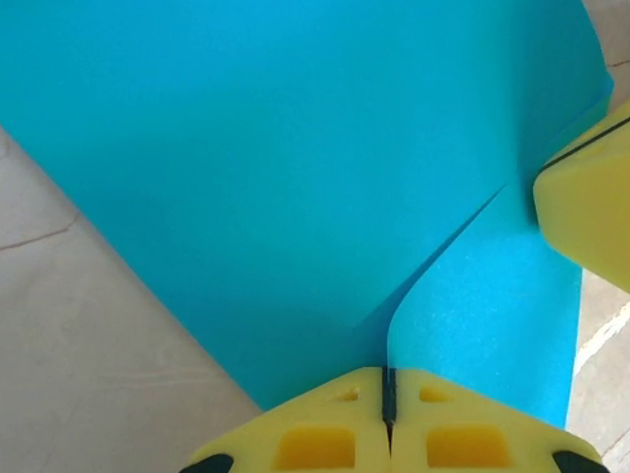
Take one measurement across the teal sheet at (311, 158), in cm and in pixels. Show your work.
Actual span ~ 8.7 cm
Edges: (35, 158), (545, 158)
Span in the image = 545 - 35 = 510 px
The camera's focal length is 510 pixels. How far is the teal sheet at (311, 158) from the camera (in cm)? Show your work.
Depth = focal length * actual span / span in the image = 510 * 8.7 / 510 = 8.7 cm
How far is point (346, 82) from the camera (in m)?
0.084
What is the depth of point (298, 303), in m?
0.086
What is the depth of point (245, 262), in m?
0.081
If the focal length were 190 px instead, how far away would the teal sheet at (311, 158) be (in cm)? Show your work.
Depth = focal length * actual span / span in the image = 190 * 8.7 / 510 = 3.2 cm
